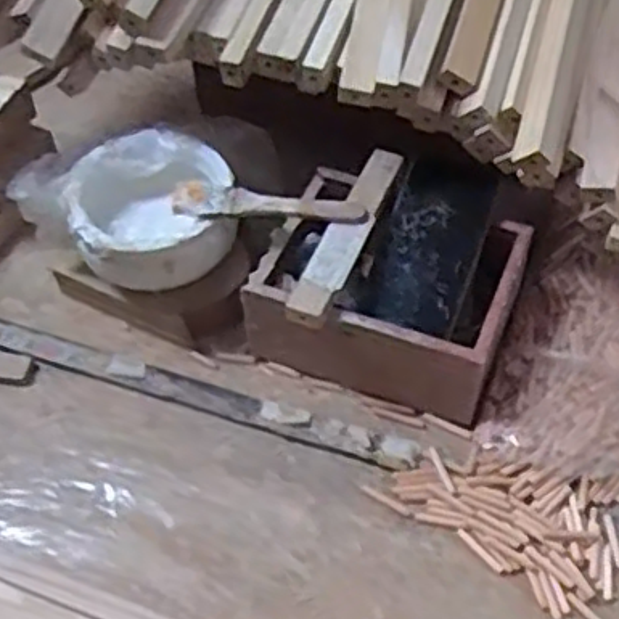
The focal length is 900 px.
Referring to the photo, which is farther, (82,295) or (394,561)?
(82,295)

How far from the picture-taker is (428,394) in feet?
2.213

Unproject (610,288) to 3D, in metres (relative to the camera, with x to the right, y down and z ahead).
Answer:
(0.246, -0.017, 0.722)

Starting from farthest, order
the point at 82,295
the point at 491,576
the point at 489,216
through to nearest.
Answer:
the point at 82,295 → the point at 489,216 → the point at 491,576

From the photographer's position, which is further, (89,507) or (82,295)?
(82,295)

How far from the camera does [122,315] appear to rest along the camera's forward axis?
2.424ft

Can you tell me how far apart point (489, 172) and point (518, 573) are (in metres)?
0.296

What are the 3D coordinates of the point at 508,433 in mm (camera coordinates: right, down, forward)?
(147, 91, 652)

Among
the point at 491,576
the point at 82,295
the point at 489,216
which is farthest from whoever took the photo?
the point at 82,295

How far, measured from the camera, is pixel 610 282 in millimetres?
726

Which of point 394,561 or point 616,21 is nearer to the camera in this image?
point 394,561

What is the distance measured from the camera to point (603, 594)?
1.956 feet

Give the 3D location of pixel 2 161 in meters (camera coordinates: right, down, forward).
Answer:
(-0.261, -0.127, 0.792)

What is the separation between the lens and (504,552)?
0.616m

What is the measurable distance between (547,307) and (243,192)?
0.859 ft

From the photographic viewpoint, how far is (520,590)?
603 mm

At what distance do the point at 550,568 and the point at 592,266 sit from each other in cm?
26.2

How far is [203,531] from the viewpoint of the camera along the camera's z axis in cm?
64.6

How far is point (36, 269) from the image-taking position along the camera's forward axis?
2.578ft

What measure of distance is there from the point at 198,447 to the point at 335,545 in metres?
0.128

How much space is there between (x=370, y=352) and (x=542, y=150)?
0.629ft

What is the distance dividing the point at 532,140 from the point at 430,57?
0.339 ft

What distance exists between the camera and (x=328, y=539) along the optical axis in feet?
2.075
